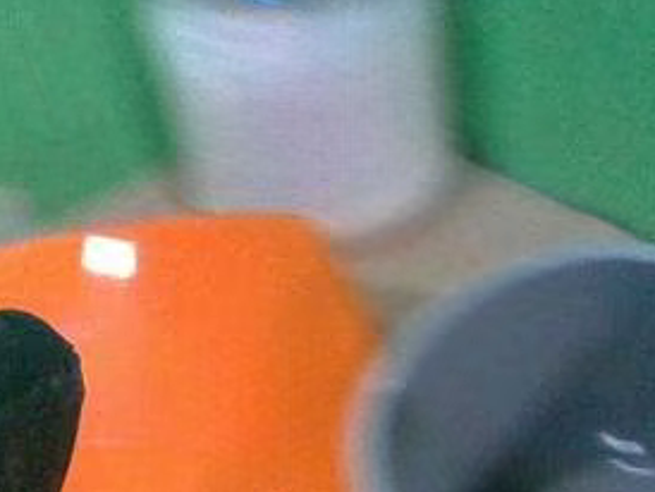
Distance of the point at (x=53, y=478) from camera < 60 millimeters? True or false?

false

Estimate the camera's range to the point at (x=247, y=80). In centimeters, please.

approx. 33.0 centimeters

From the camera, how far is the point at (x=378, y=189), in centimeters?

approx. 35.9 centimeters

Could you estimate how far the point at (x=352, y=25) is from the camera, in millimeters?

approx. 324 millimeters

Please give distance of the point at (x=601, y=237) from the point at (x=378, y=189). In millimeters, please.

approx. 83 millimeters

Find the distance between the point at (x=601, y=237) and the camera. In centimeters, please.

approx. 35.5 centimeters

